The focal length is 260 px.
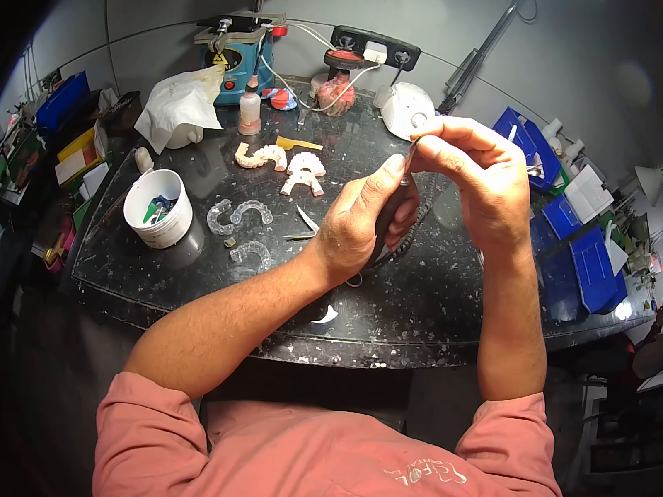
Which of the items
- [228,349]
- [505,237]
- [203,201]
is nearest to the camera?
[505,237]

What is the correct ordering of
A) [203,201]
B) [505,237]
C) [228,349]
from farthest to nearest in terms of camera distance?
[203,201] → [228,349] → [505,237]

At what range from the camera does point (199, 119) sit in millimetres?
316

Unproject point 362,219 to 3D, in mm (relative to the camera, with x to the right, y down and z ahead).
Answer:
(23, -22, 187)

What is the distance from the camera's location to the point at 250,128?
0.406 meters

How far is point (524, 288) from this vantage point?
180 mm

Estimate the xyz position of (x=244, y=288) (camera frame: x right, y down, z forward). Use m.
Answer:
(-0.081, 0.037, 0.224)

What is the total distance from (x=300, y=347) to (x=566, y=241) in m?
0.715

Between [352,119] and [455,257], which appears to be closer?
[455,257]

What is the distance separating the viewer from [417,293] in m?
0.343

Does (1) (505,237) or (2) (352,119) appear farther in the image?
(2) (352,119)

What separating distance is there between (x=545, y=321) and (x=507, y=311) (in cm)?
30.9

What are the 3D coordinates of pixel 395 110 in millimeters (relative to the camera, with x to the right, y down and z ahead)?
(124, -284, 454)

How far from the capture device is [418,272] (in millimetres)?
357

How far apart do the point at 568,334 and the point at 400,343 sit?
0.438 m

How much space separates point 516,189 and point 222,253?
0.330m

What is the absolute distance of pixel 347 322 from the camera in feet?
1.018

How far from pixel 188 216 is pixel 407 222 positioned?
283mm

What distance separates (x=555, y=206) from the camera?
1.523ft

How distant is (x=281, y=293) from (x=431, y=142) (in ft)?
0.561

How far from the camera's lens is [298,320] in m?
0.301

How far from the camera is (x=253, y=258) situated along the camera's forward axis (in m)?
0.323

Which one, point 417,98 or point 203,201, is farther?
point 417,98
